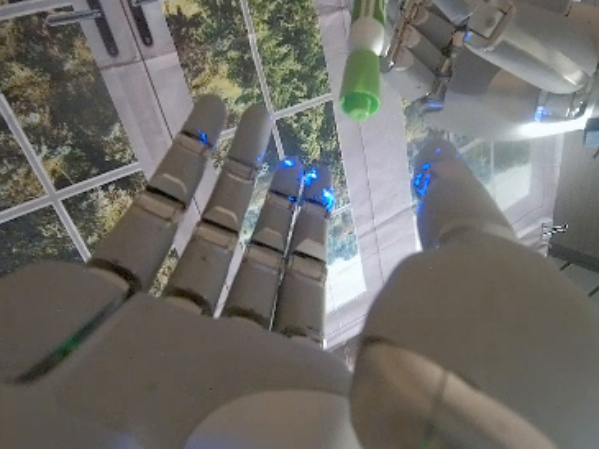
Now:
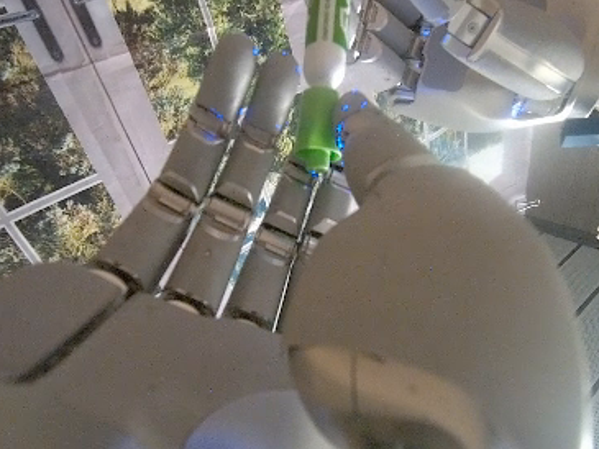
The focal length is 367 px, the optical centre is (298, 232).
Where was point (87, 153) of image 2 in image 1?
[131, 142]
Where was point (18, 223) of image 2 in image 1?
[65, 202]
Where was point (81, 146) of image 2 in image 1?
[126, 135]
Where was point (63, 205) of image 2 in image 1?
[105, 189]
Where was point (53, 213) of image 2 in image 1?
[96, 195]
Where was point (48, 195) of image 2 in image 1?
[93, 178]
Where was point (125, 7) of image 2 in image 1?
[176, 11]
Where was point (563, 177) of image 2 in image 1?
[595, 208]
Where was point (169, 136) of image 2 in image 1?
hidden
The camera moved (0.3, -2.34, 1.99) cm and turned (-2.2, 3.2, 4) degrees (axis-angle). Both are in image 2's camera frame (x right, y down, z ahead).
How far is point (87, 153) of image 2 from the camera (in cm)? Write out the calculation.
In image 1: (131, 142)
Lens distortion: small, but non-square pixels can throw off triangulation
Depth: about 46.9 cm
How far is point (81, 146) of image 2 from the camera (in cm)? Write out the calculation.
In image 1: (126, 135)
Lens distortion: small, but non-square pixels can throw off triangulation
Depth: about 46.4 cm
